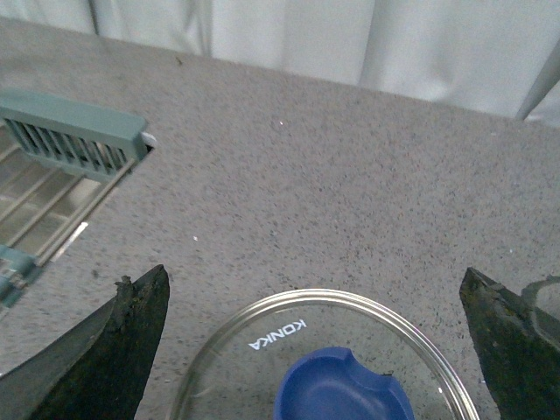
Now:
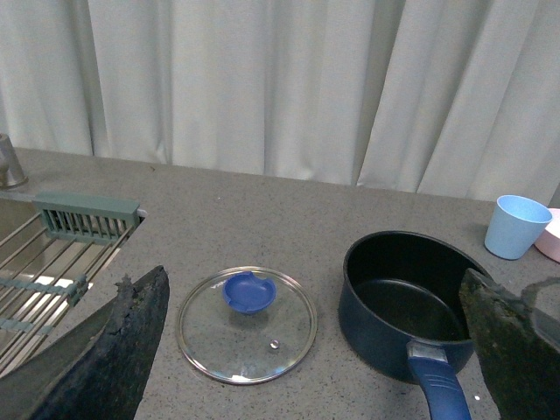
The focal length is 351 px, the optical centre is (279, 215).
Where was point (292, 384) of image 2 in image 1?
out of view
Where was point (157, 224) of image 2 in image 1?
[168, 166]
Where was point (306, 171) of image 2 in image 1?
[436, 86]
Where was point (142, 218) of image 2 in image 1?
[149, 148]
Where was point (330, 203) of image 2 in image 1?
[480, 151]
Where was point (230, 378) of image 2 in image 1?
out of view
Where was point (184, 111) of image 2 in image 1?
out of view
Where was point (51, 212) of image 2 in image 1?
[16, 123]
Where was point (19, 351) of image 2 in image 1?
out of view
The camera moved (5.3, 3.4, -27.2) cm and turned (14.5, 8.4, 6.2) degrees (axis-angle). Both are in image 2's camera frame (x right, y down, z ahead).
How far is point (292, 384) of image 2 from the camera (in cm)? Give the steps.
Same point in image 1: out of view, so can't triangulate
Estimated depth ≈ 35.8 cm
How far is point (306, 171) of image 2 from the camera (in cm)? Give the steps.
Same point in image 1: (436, 86)
Lens distortion: small
Without the rotation = (436, 86) rotated by (-14.5, -8.4, -6.2) degrees = (362, 172)
Shift in x = 362 - 306 = 56 px
Pixels from centre = 362 - 279 = 83 px
Depth = (focal length × move right - pixels from centre × move ahead) / shift = (351 × 5.3 - 83 × (-27.2)) / 56 = (1860.3 - (-2257.6)) / 56 = 4117.9 / 56 = 73.5 cm
